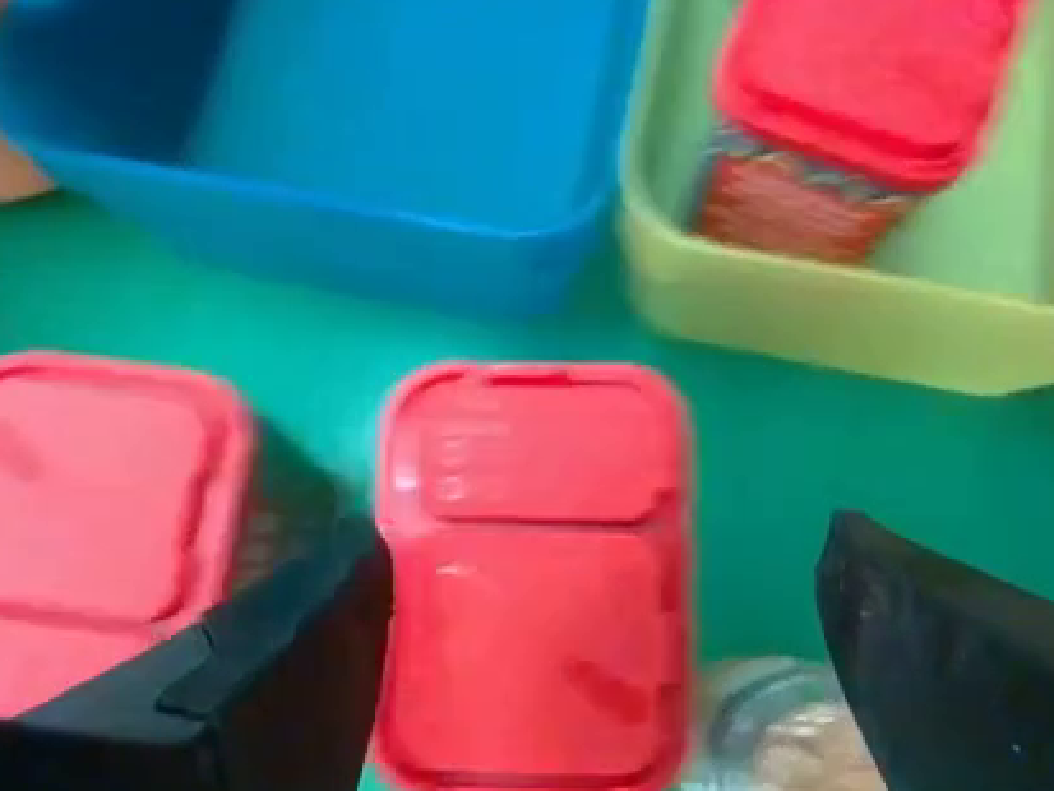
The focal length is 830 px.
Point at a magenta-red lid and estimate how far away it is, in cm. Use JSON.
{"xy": [866, 49], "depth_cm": 14.3}
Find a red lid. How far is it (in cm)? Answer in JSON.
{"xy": [532, 493], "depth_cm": 12.6}
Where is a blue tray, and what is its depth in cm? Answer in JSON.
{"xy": [333, 108], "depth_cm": 23.6}
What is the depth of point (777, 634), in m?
0.204
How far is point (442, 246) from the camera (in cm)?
16.6
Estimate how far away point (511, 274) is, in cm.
17.8
